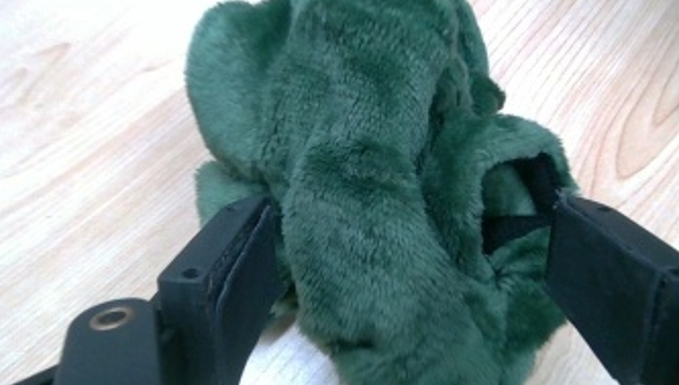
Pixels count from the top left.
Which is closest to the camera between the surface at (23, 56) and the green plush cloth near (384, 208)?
The green plush cloth near (384, 208).

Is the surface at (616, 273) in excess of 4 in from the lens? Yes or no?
No.

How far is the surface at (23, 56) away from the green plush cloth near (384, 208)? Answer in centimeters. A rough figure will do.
25 cm.

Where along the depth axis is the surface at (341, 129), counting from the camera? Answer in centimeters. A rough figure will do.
11 cm.

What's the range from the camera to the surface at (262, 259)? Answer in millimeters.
90 mm.

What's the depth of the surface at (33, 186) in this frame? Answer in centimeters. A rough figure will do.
22 cm.

